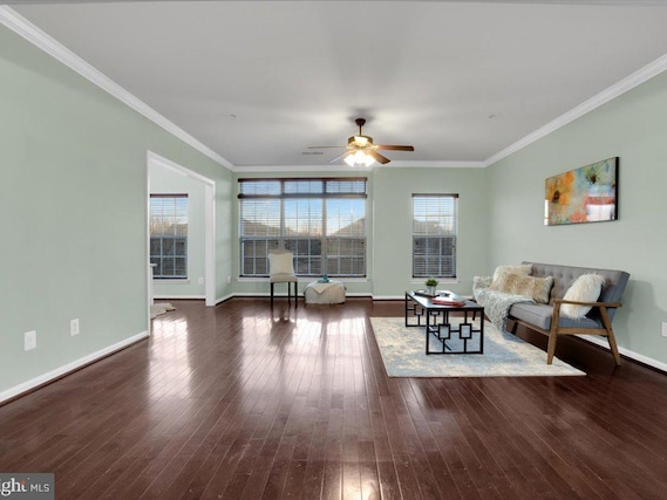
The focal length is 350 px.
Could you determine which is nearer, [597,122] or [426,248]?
[597,122]

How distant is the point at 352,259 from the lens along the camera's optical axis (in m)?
7.41

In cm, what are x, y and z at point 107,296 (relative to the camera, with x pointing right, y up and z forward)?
(-228, -47, 366)

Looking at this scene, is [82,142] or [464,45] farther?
[82,142]

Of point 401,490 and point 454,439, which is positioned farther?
point 454,439

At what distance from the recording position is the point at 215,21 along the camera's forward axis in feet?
8.51

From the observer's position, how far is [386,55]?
2985 mm

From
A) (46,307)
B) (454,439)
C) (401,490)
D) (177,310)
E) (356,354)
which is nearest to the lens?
(401,490)

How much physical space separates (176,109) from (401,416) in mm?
4123

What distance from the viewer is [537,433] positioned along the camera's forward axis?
2.08m

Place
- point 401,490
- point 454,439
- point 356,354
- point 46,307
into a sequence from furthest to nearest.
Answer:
point 356,354 → point 46,307 → point 454,439 → point 401,490

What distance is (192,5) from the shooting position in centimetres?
242

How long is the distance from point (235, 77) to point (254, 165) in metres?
3.86

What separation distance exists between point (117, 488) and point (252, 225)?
6.08 metres

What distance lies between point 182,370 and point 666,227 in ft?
14.8

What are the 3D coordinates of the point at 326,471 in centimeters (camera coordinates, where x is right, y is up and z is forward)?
(-3, -112, 178)

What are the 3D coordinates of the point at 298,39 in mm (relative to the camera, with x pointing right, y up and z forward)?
(-272, 1660, 2782)

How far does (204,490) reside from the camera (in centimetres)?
166

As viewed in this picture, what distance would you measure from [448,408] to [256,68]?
10.7 ft

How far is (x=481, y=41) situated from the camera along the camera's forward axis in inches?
108

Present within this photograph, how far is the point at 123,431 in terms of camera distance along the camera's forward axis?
7.21 ft

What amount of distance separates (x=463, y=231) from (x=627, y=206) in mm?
3553

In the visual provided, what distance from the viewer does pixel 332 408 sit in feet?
8.04
